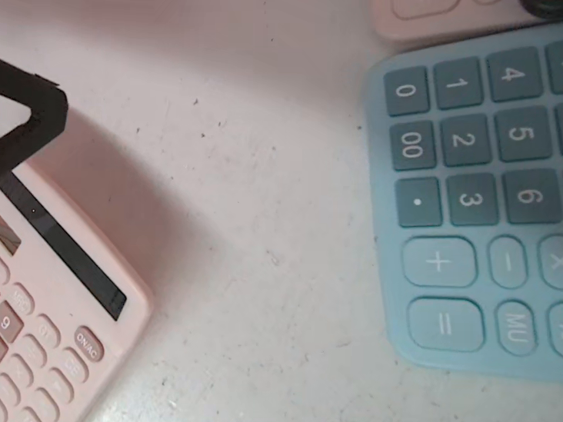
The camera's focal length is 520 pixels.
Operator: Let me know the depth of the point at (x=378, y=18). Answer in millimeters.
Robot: ~257 mm
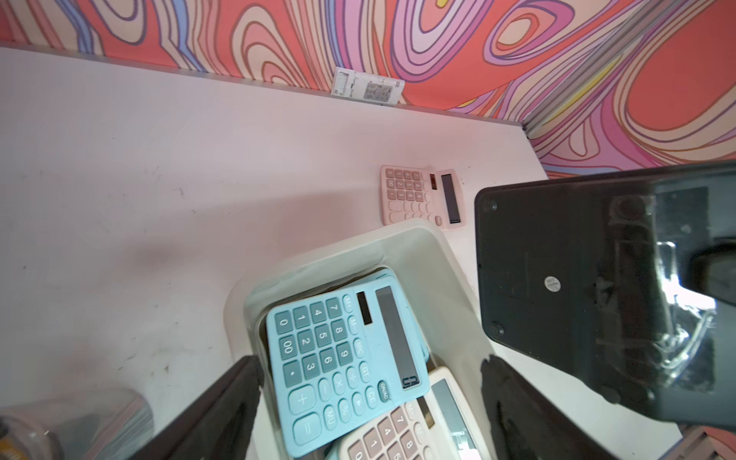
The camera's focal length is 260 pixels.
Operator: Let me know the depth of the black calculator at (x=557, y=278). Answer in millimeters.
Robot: ~153 mm
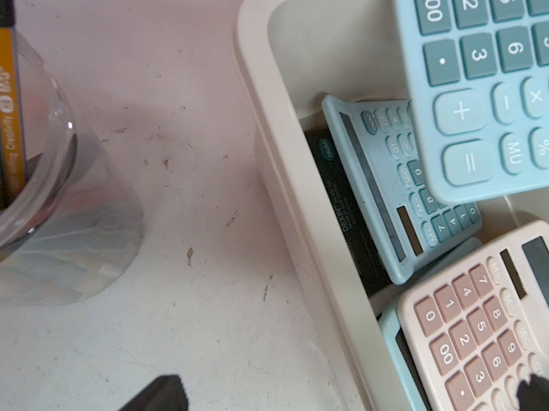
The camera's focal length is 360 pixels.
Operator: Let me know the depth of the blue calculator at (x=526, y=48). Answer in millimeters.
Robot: ~144 mm
